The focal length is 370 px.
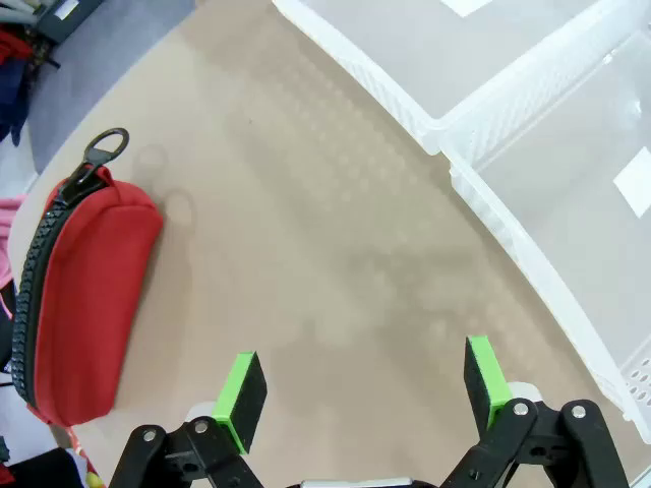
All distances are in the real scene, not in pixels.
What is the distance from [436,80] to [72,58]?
2.487 meters

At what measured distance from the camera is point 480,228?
23.3 centimetres

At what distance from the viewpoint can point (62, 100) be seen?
1670 mm

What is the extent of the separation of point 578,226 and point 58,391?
1.319ft

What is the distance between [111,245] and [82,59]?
88.98 inches

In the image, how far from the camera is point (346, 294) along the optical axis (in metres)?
0.249

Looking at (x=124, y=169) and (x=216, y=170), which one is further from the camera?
(x=124, y=169)

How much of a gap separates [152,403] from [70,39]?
105.42 inches

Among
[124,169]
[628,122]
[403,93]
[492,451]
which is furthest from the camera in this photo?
[124,169]

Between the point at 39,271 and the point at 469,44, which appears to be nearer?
the point at 39,271

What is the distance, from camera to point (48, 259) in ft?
0.652

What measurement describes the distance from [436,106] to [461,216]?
0.267 feet

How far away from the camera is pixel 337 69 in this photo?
0.876 ft

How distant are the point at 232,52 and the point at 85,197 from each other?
0.590 ft

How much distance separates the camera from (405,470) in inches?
8.90

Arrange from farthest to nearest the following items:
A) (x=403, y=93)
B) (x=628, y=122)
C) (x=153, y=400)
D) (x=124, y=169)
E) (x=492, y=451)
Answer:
(x=124, y=169) → (x=153, y=400) → (x=628, y=122) → (x=403, y=93) → (x=492, y=451)

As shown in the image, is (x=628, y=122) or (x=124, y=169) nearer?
(x=628, y=122)

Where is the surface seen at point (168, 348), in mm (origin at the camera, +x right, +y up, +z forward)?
(-131, -81, 277)

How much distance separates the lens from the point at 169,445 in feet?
0.306

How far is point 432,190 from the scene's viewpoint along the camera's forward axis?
0.242m

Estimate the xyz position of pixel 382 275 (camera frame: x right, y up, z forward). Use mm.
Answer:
(37, -17, 244)

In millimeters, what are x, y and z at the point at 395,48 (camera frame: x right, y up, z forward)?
(53, 157, 256)

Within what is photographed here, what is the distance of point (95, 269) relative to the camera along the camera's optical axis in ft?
0.772
